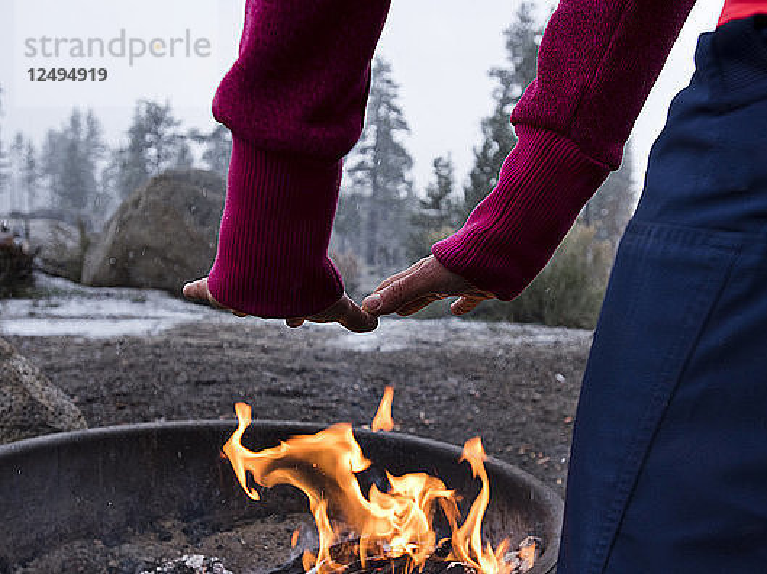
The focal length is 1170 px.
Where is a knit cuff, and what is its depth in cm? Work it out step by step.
Location: (277, 235)
Endpoints: (274, 316), (279, 152)
Apparent span = √((279 - 274)² + (316 - 152)²) = 164 px
Real span ≈ 12.0 cm
Depth = focal length · real span / apparent span = 1170 · 12.0 / 164 = 85.6 cm
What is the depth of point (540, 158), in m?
0.90
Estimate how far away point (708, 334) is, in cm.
78.1
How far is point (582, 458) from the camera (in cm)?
81.2
